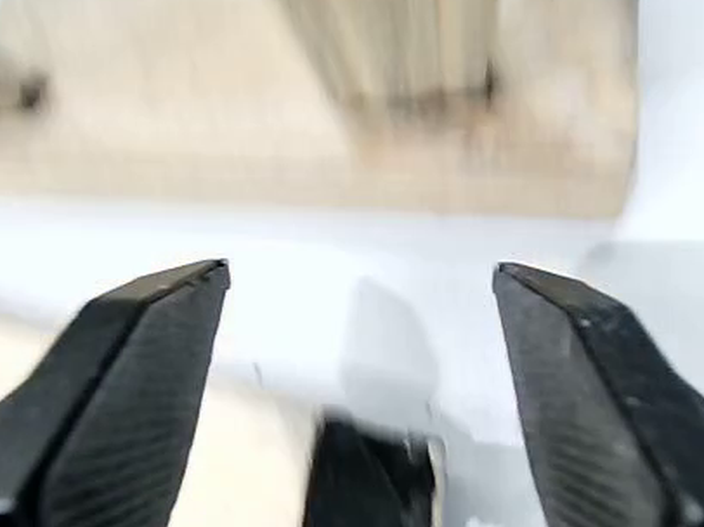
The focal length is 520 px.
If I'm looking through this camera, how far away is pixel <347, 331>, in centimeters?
13 cm
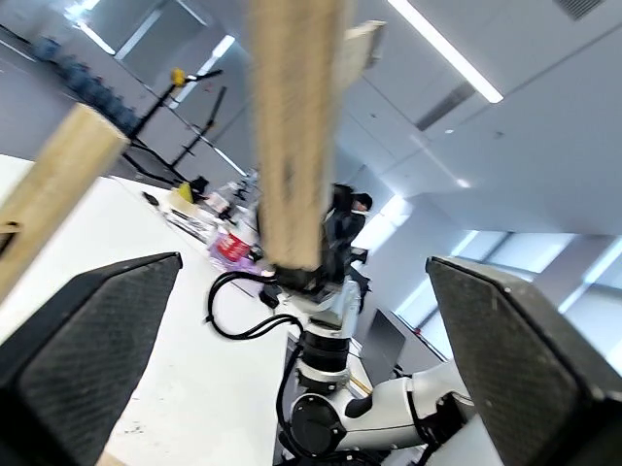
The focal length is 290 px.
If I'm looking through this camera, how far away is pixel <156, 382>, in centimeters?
39 cm
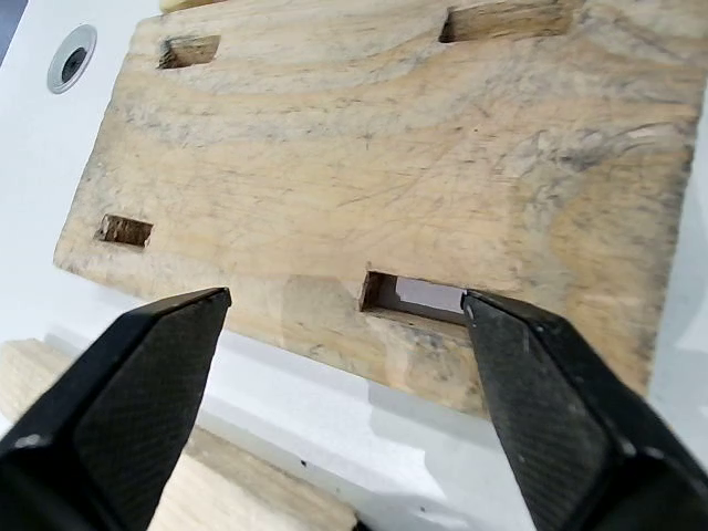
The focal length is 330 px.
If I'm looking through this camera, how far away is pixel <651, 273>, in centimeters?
8 cm
